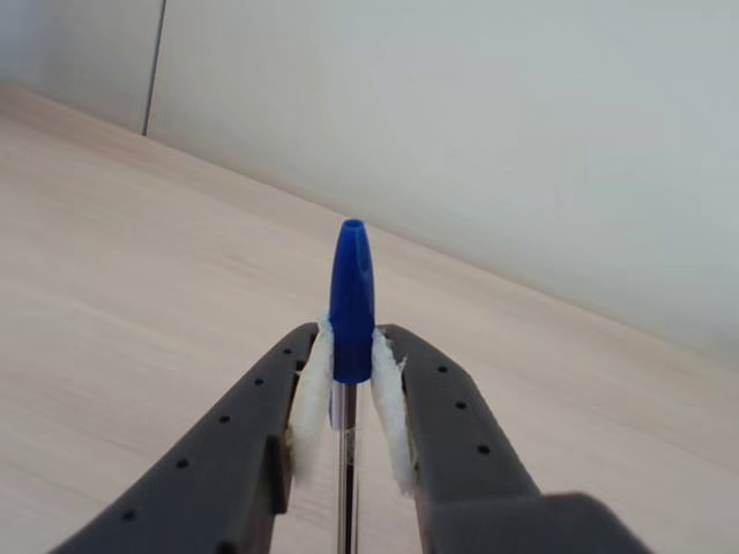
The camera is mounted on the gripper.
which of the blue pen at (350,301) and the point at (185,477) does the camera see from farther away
I think the blue pen at (350,301).
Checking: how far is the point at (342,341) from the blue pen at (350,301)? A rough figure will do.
About 1 cm, straight-line.
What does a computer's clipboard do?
It temporarily stores copied or cut data so it can be pasted elsewhere.
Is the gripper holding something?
Yes, it is.
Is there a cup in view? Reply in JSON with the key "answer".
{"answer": "no"}
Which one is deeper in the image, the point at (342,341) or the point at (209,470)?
It would be the point at (342,341).
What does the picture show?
A dark gripper with white pads holds a clear pen with a blue cap above a light wooden surface beside a pale wall.
